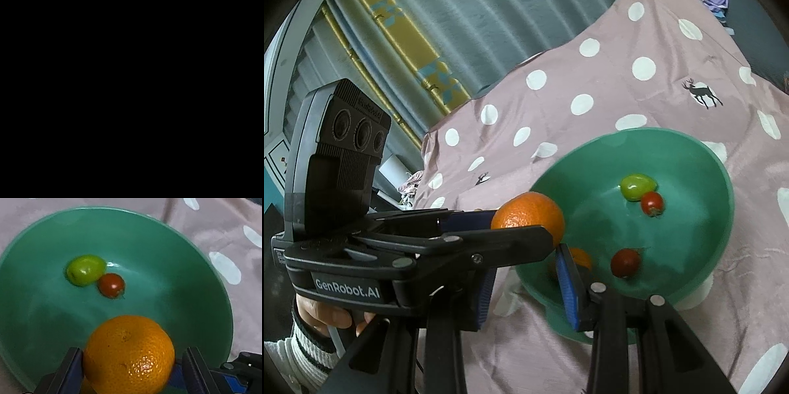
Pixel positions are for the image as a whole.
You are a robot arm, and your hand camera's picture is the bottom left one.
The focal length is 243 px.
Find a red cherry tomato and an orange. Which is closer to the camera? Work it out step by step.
Red cherry tomato: at (111, 285), depth ≈ 26.0 cm
Orange: at (129, 359), depth ≈ 10.2 cm
Comparison: 10.2 < 26.0
Closer to the camera: orange
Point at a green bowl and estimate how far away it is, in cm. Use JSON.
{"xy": [11, 292], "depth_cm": 19.3}
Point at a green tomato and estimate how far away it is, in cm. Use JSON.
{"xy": [85, 269], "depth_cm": 25.4}
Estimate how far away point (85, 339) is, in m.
0.237
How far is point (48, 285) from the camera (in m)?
0.250
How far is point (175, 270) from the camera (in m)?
0.271
